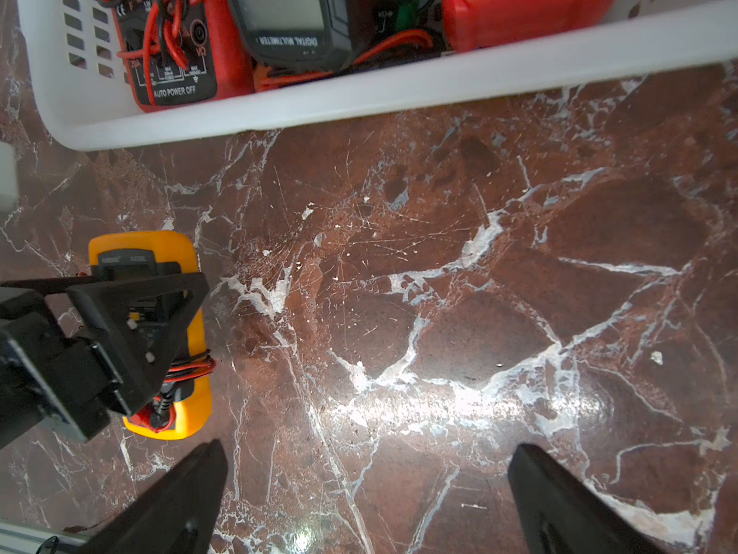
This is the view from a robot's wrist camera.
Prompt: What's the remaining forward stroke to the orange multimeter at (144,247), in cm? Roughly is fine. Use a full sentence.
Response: In the gripper's forward direction, the gap from the tips to the orange multimeter at (144,247) measures 13 centimeters.

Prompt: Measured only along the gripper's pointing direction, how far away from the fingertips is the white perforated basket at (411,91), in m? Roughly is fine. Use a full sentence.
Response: The remaining forward travel before the fingers are even with the white perforated basket at (411,91) is 0.06 meters.

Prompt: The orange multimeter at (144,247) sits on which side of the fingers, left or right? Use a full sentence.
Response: From the hand's current position, the orange multimeter at (144,247) is to the left.

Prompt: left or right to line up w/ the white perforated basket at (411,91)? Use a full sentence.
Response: To center on the white perforated basket at (411,91), the arm must translate right.

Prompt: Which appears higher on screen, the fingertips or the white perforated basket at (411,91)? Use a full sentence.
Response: In the camera image, the white perforated basket at (411,91) appears higher than the fingertips.

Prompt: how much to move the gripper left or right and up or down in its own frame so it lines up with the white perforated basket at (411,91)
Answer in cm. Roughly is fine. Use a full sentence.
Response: To line the gripper up with the white perforated basket at (411,91) in its own frame, it should move 2 centimeters to the right and 9 centimeters up.

